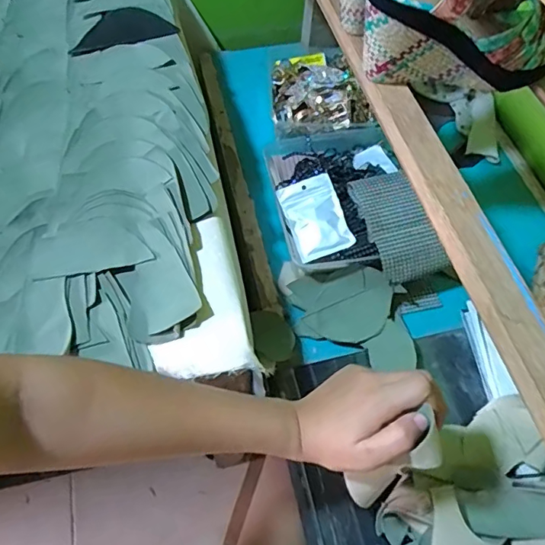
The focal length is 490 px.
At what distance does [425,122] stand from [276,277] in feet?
0.899

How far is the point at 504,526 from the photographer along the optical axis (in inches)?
17.97

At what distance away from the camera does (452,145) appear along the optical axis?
0.761m

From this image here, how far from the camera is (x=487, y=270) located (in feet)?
1.171

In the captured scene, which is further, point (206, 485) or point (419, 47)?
point (206, 485)

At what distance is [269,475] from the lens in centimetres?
104.1

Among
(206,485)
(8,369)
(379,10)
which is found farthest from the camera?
(206,485)

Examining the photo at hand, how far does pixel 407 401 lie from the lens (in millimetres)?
351

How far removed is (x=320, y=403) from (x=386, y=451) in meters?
0.058

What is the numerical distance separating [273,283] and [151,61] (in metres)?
0.326

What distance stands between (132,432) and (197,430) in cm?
4.4

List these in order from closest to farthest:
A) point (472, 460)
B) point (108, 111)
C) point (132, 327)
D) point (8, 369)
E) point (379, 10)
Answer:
point (8, 369) < point (379, 10) < point (132, 327) < point (472, 460) < point (108, 111)

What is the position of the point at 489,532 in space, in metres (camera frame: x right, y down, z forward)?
(0.188, 0.223, 0.455)

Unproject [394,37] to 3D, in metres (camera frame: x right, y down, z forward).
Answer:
(0.103, -0.199, 0.398)

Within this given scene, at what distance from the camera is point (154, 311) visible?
449mm

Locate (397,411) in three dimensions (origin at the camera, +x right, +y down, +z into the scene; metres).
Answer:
(0.087, 0.095, 0.354)

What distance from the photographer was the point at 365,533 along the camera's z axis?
0.496 m

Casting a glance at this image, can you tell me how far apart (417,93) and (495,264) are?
52.9cm

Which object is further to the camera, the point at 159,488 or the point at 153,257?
the point at 159,488

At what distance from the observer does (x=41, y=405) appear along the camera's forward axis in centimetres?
28.8

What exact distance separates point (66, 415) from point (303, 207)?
0.381 metres

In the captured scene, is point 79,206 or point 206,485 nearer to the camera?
point 79,206

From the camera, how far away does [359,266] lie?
1.911 ft
